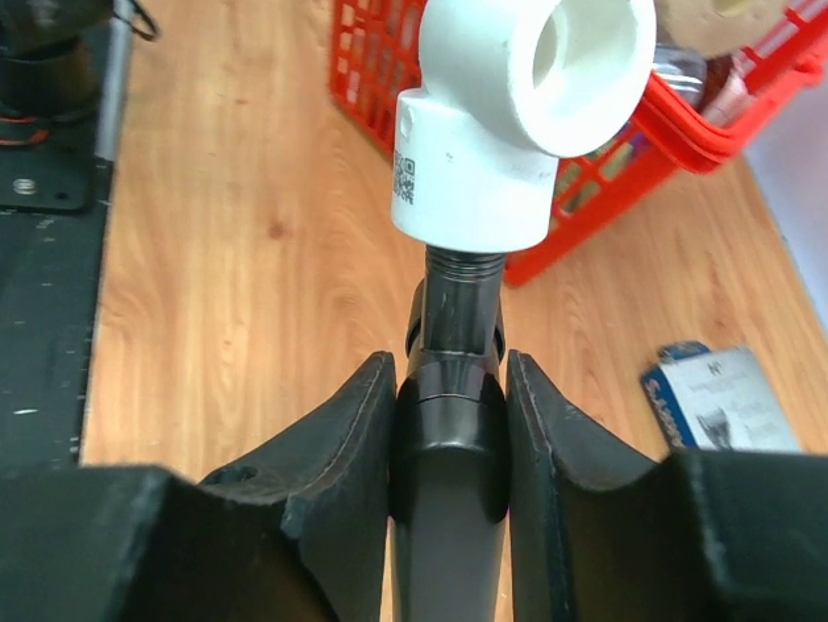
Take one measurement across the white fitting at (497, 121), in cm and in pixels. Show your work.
True span ≈ 4.7 cm
Edges: (396, 121), (625, 121)
Span in pixels = 625 - 396 = 229 px
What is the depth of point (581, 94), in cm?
10.7
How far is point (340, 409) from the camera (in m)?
0.104
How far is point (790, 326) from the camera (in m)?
0.613
